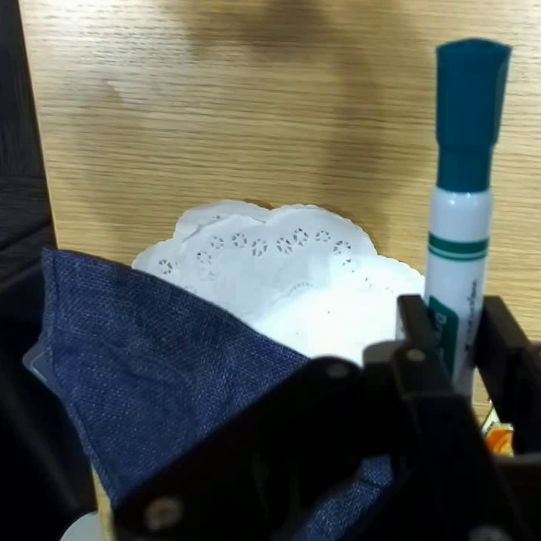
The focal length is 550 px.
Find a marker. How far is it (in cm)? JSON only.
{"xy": [472, 58], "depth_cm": 12.5}
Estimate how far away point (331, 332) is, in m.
0.432
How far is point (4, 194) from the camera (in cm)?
135.3
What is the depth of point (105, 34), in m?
0.373
